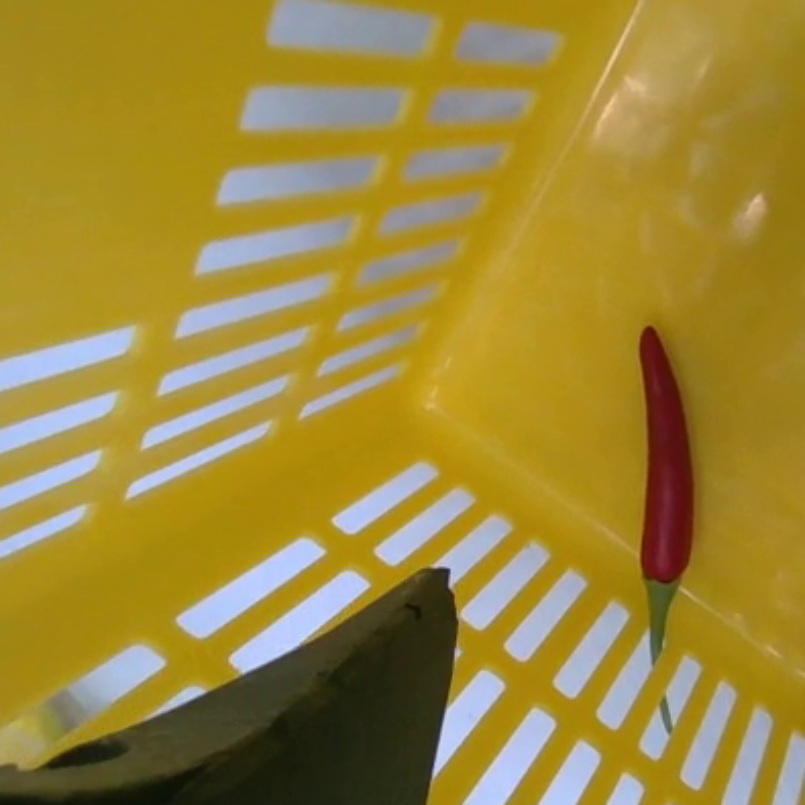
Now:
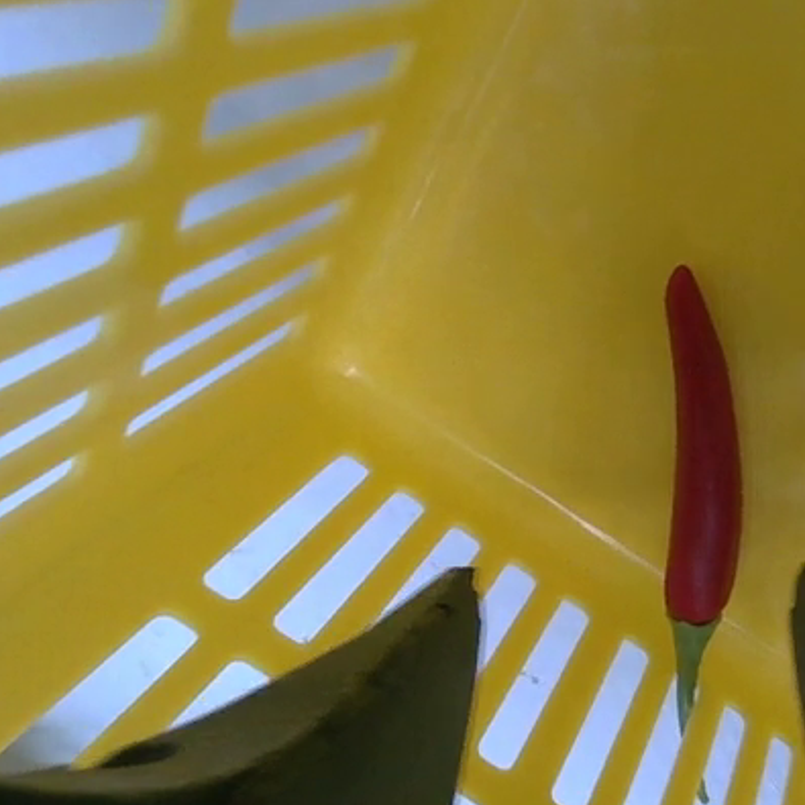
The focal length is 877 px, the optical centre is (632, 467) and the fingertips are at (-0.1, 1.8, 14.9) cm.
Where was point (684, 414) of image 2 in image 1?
[652, 432]
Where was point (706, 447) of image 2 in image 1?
[666, 455]
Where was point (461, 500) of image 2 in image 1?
[501, 495]
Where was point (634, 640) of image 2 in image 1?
[619, 602]
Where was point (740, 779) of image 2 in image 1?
[693, 703]
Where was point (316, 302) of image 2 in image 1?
[414, 353]
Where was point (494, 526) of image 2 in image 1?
[522, 514]
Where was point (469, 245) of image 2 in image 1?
[517, 315]
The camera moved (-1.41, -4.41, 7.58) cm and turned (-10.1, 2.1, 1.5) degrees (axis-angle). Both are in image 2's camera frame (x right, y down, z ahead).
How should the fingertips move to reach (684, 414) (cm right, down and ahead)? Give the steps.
In image 1: (652, 432)
Lens distortion: small
Corrected for the turn = (652, 432) rotated by (10.1, -2.1, -1.5) degrees = (617, 274)
Parallax in y = 274 − 414 = -140 px
Pixels from centre = 274 − 467 = -193 px
Depth = (focal length × move down − pixels from centre × move ahead) ÷ parallax = (877 × (-4.41) − (-193) × 7.58) ÷ (-140) = (-3867.57 − (-1462.94)) ÷ (-140) = -2404.63 ÷ (-140) = 17.2 cm
Right of the camera = (x − centre x) × depth ÷ focal length = (684 − 632) × 17.2 ÷ 877 = 1.0 cm
Down from the camera = (y − centre y) × depth ÷ focal length = (414 − 467) × 17.2 ÷ 877 = -1.0 cm
Offset = (right, down, depth) − fingertips = (1.0, -1.0, 17.2) − (-0.1, 1.8, 14.9) = (1.1, -2.8, 2.3) cm
Between the fingers? no
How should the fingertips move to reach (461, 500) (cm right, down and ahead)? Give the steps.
In image 1: (501, 495)
Lens distortion: small
Corrected for the turn = (501, 495) rotated by (10.1, -2.1, -1.5) degrees = (465, 343)
Parallax in y = 343 − 500 = -157 px
Pixels from centre = 343 − 467 = -124 px
Depth = (focal length × move down − pixels from centre × move ahead) ÷ parallax = (877 × (-4.41) − (-124) × 7.58) ÷ (-157) = (-3867.57 − (-939.92)) ÷ (-157) = -2927.65 ÷ (-157) = 18.6 cm
Right of the camera = (x − centre x) × depth ÷ focal length = (461 − 632) × 18.6 ÷ 877 = -3.6 cm
Down from the camera = (y − centre y) × depth ÷ focal length = (500 − 467) × 18.6 ÷ 877 = 0.7 cm
Offset = (right, down, depth) − fingertips = (-3.6, 0.7, 18.6) − (-0.1, 1.8, 14.9) = (-3.5, -1.1, 3.7) cm
Between the fingers? no
